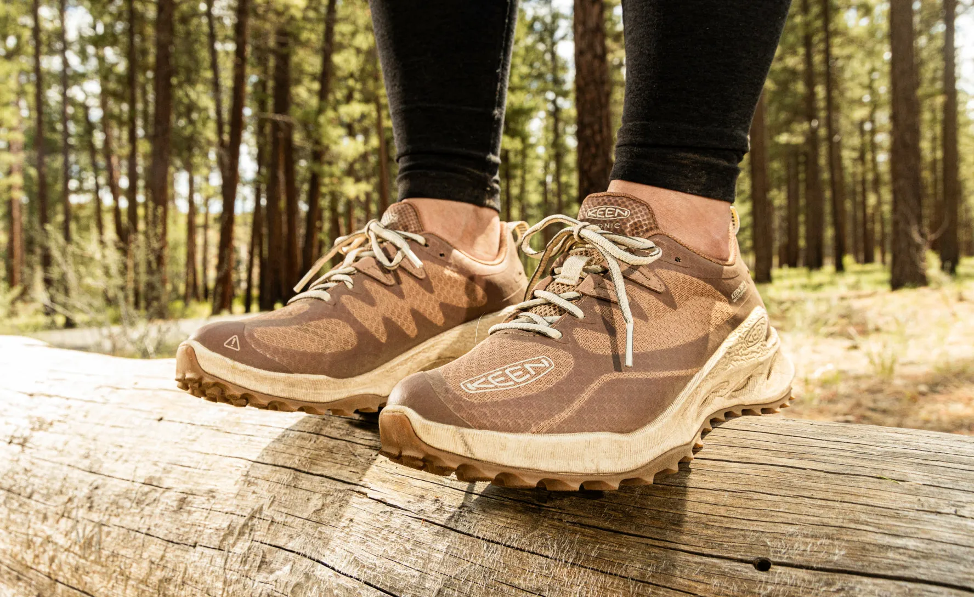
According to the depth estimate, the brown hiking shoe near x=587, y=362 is 377 mm from the camera.
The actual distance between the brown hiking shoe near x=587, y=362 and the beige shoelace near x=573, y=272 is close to 63 mm.
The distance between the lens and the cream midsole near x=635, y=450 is 356 mm.
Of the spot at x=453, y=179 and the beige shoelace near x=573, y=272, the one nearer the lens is the beige shoelace near x=573, y=272.
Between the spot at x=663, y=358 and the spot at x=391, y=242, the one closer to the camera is the spot at x=663, y=358.
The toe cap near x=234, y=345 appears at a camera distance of 444 mm.
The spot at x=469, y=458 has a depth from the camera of 340 mm.
